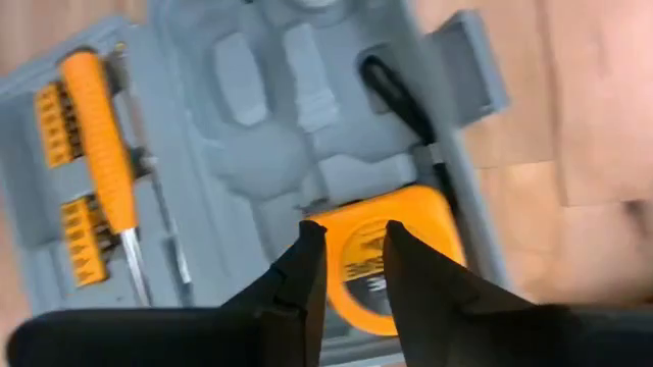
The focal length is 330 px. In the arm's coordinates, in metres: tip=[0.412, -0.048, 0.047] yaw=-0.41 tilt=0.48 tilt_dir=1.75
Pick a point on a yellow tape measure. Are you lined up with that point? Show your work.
Yellow tape measure: pixel (359, 267)
Where the gripper would land: (371, 233)
Gap right in the picture ≈ -0.005 m
Gap up in the picture ≈ -0.014 m
Picture right, in the arm's axes = (cos(yaw), sin(yaw)) = (cos(-0.41), sin(-0.41)) = (0.917, -0.399)
Picture up, in the arm's axes = (-sin(yaw), cos(yaw)) = (0.399, 0.917)
Move = gap right * picture right + gap up * picture up = -0.005 * (0.917, -0.399) + (-0.014) * (0.399, 0.917) = (-0.010, -0.011) m
Goal = tip + move = (0.412, -0.048) + (-0.010, -0.011) = (0.402, -0.059) m
Length of the move = sqrt((-0.010)^2 + (-0.011)^2) = 0.015 m
Lined up (within 0.02 m)? 0.015 < 0.02, so yes
